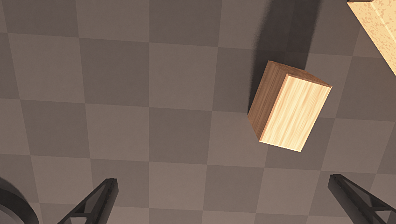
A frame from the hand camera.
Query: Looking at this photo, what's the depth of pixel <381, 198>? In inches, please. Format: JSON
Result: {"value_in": 10.9}
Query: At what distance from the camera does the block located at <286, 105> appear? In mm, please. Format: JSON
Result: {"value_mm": 184}
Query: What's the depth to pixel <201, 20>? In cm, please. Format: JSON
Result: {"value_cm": 21.1}
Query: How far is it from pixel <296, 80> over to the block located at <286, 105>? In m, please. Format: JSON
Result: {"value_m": 0.018}
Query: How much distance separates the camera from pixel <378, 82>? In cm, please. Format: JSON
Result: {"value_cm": 23.1}
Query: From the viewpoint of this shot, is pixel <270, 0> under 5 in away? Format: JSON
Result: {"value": false}
